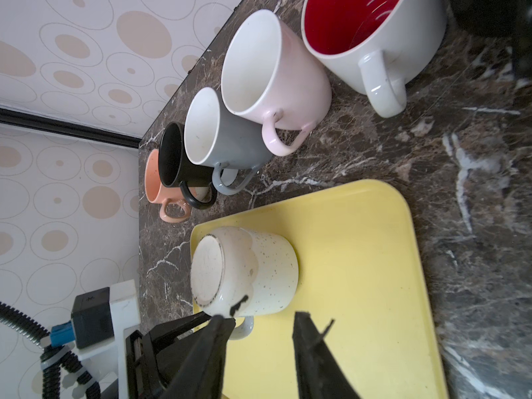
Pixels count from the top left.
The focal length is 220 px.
When a scanner sweeps this picture from top to bottom, does it reach the speckled white mug @ [243, 275] earlier than the pink-handled mug @ [274, 82]?
A) no B) yes
Answer: A
A mislabeled point sits on the orange mug @ [159, 194] although it was supposed to mark the speckled white mug @ [243, 275]. Is the mistake an offset to the left or right?
A) right B) left
Answer: B
Interpolating halfway from the orange mug @ [159, 194] toward the speckled white mug @ [243, 275], is the new point to the right or left of where you started?
A) left B) right
Answer: B
Where, left or right, would the black mug @ [179, 173] be in a left-right mirrored copy of the picture?
A) left B) right
Answer: B
Is this statement false or true: the black mug @ [179, 173] is not to the right of the pink-handled mug @ [274, 82]?
A) false B) true
Answer: B
